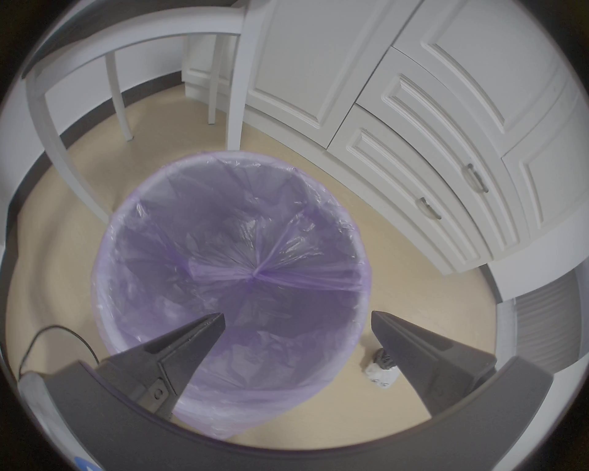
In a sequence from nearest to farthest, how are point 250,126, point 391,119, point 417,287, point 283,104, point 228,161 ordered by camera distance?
point 228,161
point 391,119
point 283,104
point 417,287
point 250,126

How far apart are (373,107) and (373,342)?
634 millimetres

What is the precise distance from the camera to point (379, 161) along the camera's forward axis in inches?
16.86

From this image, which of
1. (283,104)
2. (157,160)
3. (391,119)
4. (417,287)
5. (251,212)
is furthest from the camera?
(417,287)

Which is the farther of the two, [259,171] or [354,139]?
[354,139]

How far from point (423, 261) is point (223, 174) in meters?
0.772

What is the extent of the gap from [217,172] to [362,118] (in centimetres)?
43.2

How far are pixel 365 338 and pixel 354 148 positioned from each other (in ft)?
1.814

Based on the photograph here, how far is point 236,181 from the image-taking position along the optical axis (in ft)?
0.532

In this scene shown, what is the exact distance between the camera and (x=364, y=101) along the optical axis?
12.69 inches

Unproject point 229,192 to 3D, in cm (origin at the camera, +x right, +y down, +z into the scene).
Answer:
(-7.2, -4.8, 16.5)

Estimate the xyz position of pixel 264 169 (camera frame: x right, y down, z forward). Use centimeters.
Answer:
(-3.2, -7.2, 16.2)

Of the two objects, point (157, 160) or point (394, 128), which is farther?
point (157, 160)

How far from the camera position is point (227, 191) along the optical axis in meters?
0.163

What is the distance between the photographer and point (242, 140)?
0.509 meters

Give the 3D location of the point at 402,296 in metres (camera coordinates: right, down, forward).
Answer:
(0.365, 0.204, 0.453)

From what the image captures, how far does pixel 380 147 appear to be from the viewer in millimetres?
398

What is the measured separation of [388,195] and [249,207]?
0.497 meters

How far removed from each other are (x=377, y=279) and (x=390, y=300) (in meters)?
0.082

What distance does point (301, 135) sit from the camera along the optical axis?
19.70 inches

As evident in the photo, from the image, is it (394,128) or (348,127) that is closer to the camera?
(394,128)

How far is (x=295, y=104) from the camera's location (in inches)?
16.33

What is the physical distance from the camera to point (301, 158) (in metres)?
0.561
